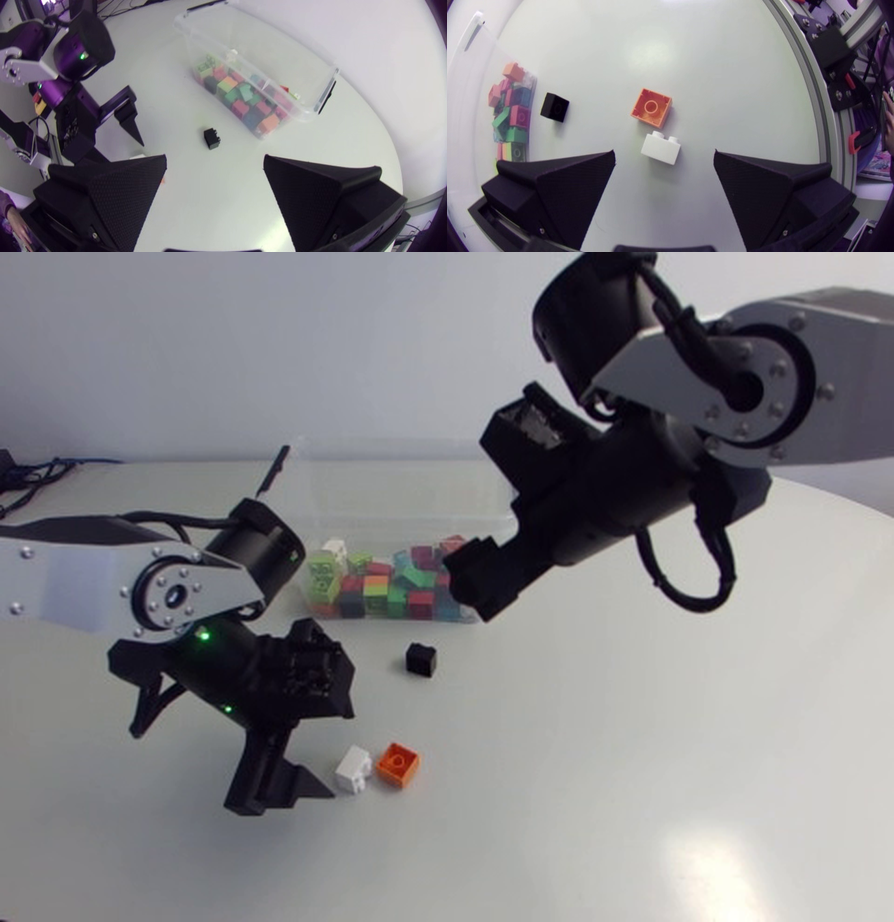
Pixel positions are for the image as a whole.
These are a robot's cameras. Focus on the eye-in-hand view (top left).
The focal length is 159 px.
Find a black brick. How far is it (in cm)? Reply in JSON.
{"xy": [211, 137], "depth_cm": 29.7}
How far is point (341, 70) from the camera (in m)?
0.455
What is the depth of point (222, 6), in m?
0.289
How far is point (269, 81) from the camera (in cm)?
17.4
